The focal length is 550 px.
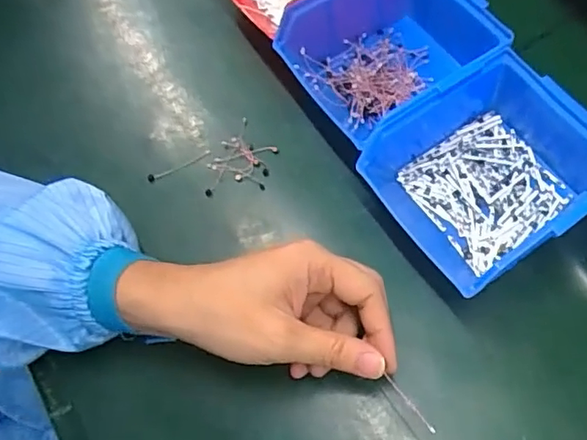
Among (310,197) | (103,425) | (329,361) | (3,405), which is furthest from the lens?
(3,405)

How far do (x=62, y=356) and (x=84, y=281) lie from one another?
0.075 meters

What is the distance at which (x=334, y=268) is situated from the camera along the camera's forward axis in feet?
1.018

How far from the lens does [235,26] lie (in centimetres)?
50.5

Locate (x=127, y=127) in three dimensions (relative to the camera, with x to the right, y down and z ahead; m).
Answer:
(-0.128, -0.072, 0.465)

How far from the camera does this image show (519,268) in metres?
0.362

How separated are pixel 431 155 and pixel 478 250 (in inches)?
3.22

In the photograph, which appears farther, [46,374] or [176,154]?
[176,154]

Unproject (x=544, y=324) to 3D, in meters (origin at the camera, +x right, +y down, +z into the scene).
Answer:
(0.170, 0.071, 0.346)

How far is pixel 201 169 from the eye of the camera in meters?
0.435

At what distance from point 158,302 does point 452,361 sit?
0.188 meters

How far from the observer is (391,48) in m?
0.455

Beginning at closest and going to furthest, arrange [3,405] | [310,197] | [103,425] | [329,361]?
[329,361], [103,425], [310,197], [3,405]

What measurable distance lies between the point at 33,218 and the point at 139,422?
0.453 ft

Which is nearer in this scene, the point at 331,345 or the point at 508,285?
the point at 331,345

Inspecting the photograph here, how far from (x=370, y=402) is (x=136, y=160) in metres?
0.255

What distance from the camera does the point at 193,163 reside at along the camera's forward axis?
437 millimetres

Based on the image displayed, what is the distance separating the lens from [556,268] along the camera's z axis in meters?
0.355

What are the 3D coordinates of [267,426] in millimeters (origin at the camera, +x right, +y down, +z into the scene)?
(-15, 131, 346)

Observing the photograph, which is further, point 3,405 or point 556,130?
point 3,405

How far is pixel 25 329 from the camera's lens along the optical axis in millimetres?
344

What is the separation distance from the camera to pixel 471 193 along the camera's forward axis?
390mm

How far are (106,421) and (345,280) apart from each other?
0.177 m
